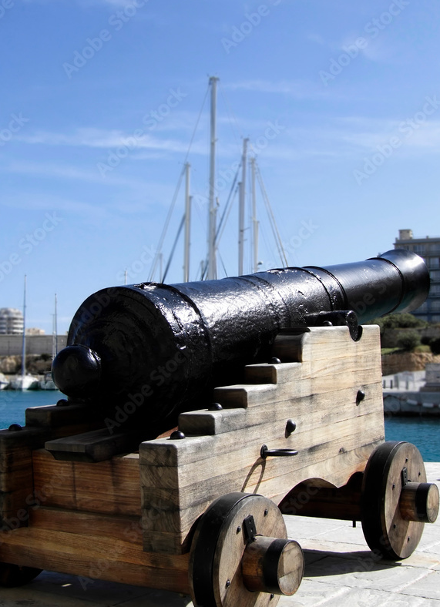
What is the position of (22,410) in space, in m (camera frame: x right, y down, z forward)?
(-9.54, 5.16, 37.18)

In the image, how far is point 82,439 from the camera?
10.0ft

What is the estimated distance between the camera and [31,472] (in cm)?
332

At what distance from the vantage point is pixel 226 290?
352 cm

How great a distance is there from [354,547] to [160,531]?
1.88 metres

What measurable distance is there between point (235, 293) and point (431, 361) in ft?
155

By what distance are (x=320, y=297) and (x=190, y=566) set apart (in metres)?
1.80

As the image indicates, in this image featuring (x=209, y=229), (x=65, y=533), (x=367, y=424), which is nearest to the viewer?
(x=65, y=533)

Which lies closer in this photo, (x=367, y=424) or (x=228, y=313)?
(x=228, y=313)

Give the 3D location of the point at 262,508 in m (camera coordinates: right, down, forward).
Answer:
(0.16, 0.78, 2.95)

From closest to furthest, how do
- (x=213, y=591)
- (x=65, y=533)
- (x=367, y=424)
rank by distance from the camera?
(x=213, y=591) → (x=65, y=533) → (x=367, y=424)

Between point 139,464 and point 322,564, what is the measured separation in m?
1.54

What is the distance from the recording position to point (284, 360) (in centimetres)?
350

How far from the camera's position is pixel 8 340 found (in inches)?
2768

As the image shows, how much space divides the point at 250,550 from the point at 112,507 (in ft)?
1.91

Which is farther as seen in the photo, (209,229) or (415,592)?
(209,229)

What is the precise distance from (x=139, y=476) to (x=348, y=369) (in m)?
1.41

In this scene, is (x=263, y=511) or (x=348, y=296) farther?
(x=348, y=296)

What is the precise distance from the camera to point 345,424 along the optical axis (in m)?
3.87

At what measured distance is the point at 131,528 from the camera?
9.69 ft

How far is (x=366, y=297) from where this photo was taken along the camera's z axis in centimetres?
451

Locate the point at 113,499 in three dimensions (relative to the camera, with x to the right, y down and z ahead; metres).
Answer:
(-0.42, 0.77, 3.03)

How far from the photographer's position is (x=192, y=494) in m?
2.75
